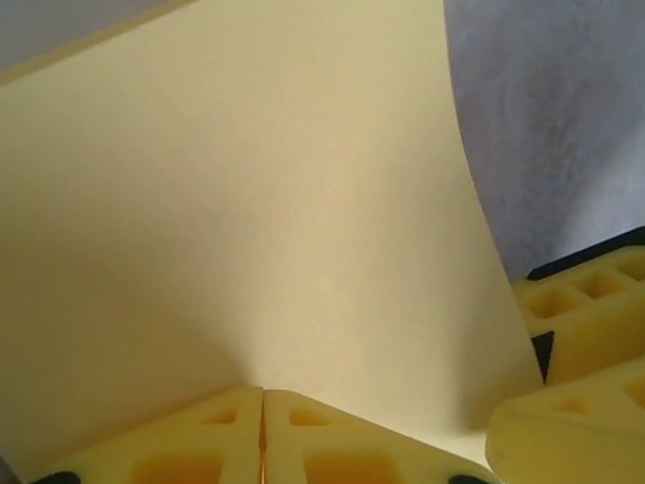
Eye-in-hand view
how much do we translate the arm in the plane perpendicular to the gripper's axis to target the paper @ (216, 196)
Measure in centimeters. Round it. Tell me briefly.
Shift 1 centimetre to the left and 4 centimetres up.
